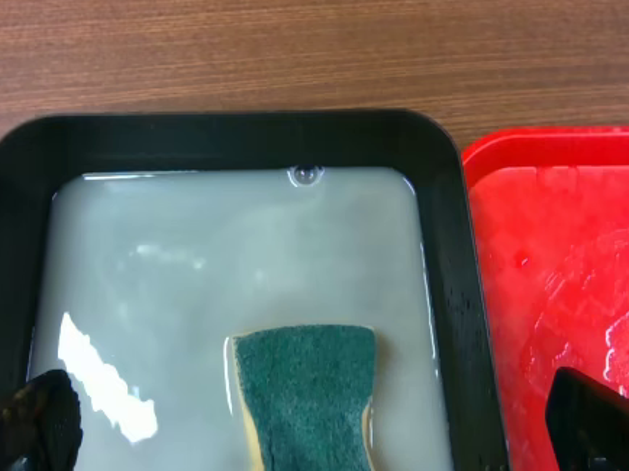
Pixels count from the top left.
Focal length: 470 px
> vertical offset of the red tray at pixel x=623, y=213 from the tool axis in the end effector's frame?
You'd move 0.022 meters down.
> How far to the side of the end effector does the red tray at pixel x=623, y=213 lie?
It comes to 0.152 meters right.
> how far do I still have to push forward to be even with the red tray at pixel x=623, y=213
0.138 meters from the fingertips.
